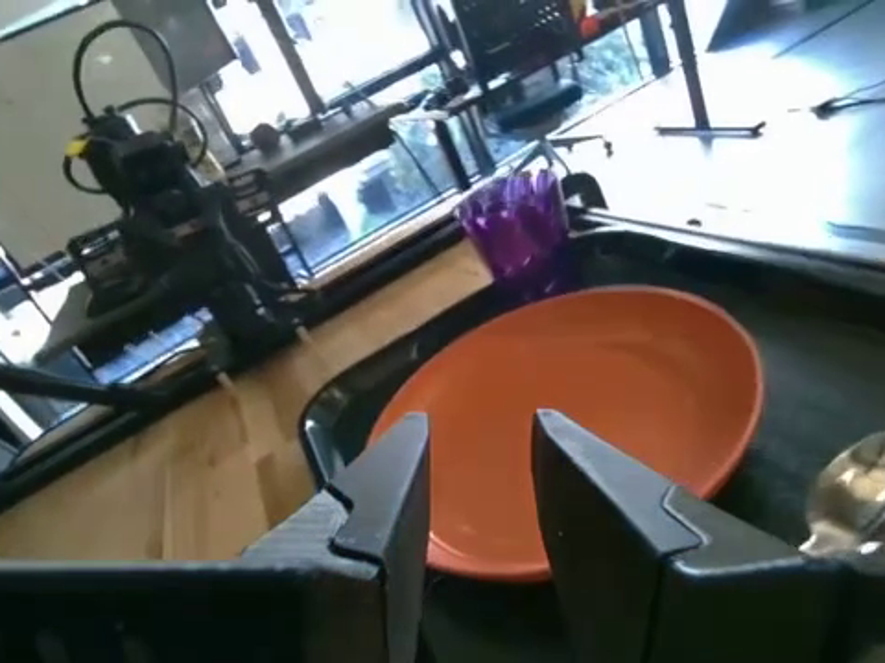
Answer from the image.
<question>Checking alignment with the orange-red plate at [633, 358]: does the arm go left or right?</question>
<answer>Should be right.</answer>
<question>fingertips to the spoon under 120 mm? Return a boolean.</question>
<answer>False</answer>
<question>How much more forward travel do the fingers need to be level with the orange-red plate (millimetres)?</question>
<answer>About 288 mm.</answer>
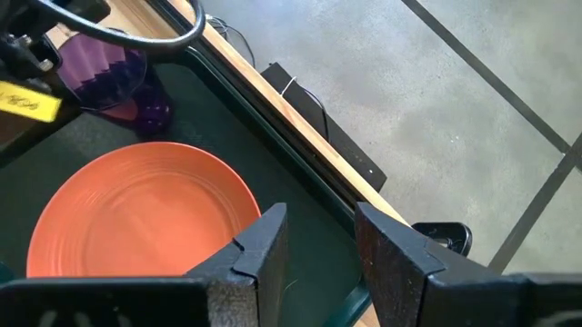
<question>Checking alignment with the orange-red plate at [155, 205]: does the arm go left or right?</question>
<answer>Should be left.</answer>
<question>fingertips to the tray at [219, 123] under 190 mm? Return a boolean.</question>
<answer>False</answer>
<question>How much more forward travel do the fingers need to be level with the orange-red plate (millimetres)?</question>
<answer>About 227 mm.</answer>
